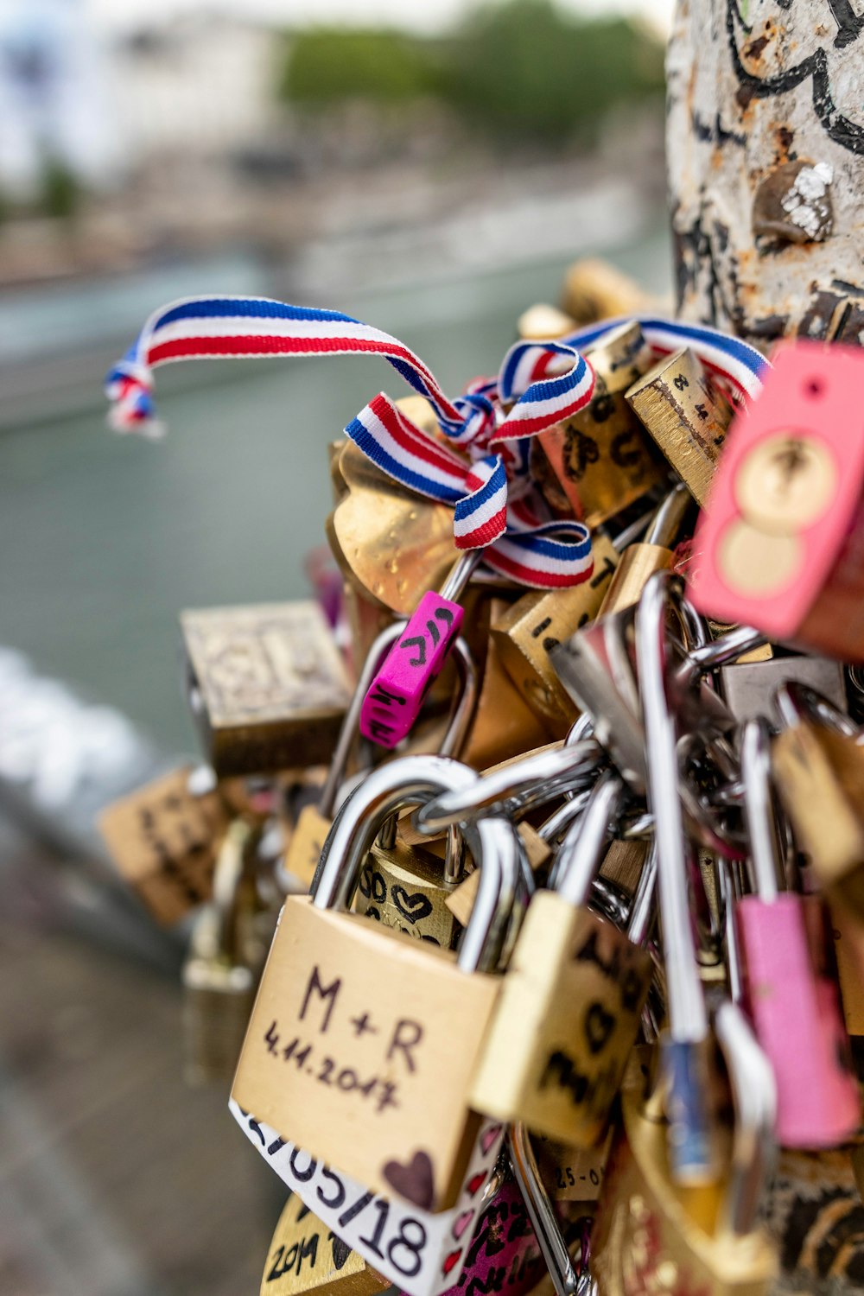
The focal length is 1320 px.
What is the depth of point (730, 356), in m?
0.25
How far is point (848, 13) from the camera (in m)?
0.23
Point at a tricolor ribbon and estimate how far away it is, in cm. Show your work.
Pixel: (464, 422)
Opposite edges: (132, 349), (749, 390)
Size in pixels = sqrt((749 - 132)**2 + (390 - 349)**2) = 618 px
Physical size ~ 11.9 cm
Depth = focal length * physical size / size in pixels = 1320 * 11.9 / 618 = 25.4 cm
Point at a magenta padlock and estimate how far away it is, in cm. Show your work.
Pixel: (415, 658)
Opposite edges: (373, 741), (474, 549)
Size in pixels = sqrt((474 - 373)**2 + (741 - 549)**2) = 217 px
Physical size ~ 4.0 cm
Depth = focal length * physical size / size in pixels = 1320 * 4.0 / 217 = 24.3 cm
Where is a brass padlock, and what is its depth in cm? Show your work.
Pixel: (380, 1008)
Opposite edges: (357, 1176), (415, 756)
Size in pixels = sqrt((415 - 357)**2 + (1176 - 756)**2) = 424 px
Physical size ~ 6.4 cm
Depth = focal length * physical size / size in pixels = 1320 * 6.4 / 424 = 19.9 cm
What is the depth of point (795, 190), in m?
0.24
